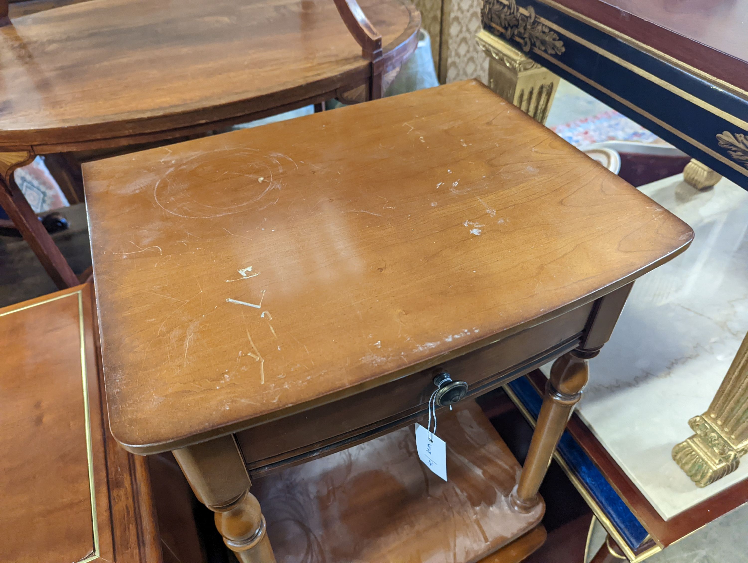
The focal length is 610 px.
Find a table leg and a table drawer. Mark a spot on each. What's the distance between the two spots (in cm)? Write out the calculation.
Table leg: at (550, 425), depth ~ 65.8 cm
Table drawer: at (404, 395), depth ~ 50.8 cm
Offset in the image plane ~ 17.5 cm
Depth offset = 65.8 - 50.8 = 15.0 cm
Distance = sqrt(offset in the image plane**2 + depth offset**2) = sqrt(17.5**2 + 15.0**2) = 23.0 cm
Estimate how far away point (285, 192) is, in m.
0.585
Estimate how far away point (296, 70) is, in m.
0.888
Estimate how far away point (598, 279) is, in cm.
49.0
